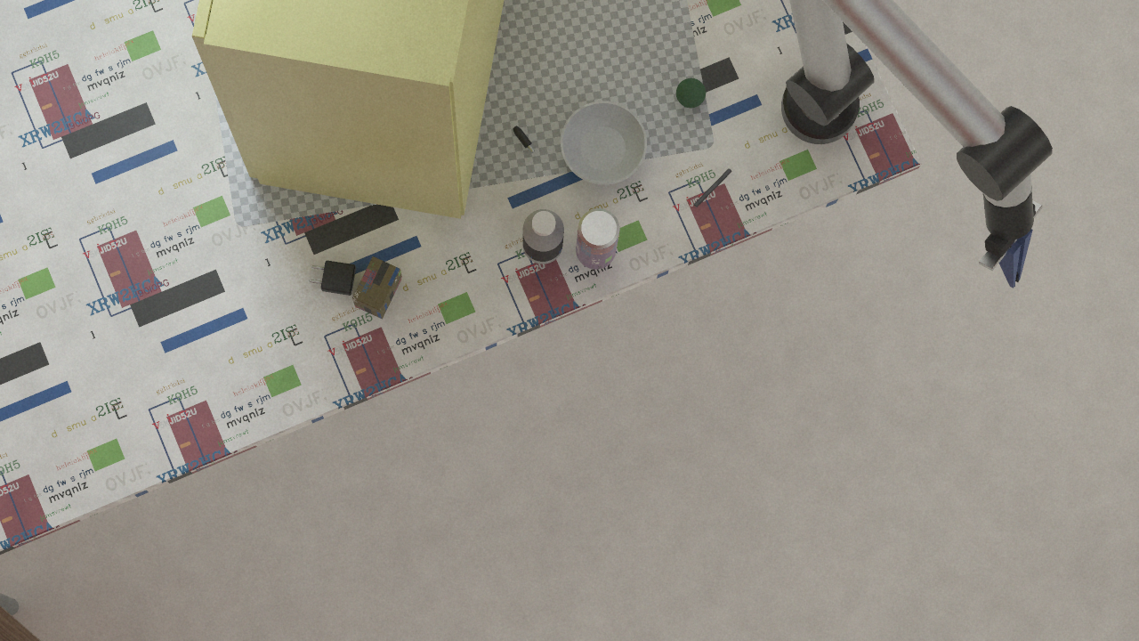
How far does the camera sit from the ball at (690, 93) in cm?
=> 345 centimeters
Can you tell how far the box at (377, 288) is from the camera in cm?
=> 337 centimeters
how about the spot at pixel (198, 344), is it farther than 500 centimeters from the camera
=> nope
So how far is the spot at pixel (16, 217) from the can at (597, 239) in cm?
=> 78 centimeters
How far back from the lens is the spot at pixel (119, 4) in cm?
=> 350 centimeters
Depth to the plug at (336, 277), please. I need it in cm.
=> 342 centimeters
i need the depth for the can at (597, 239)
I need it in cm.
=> 332 centimeters
